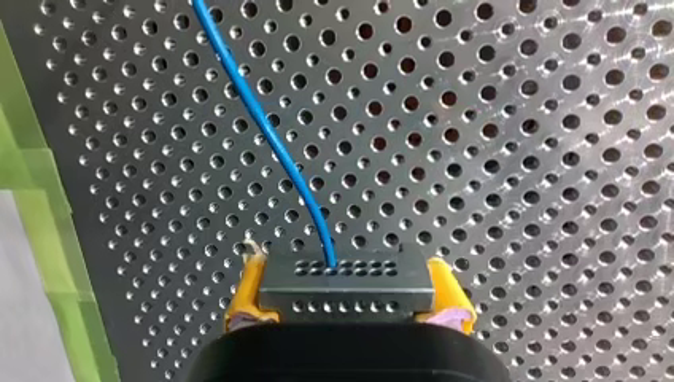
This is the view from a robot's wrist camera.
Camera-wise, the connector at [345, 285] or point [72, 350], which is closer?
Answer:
the connector at [345, 285]
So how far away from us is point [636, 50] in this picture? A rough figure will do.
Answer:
9 inches
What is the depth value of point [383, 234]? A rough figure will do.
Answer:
12 inches
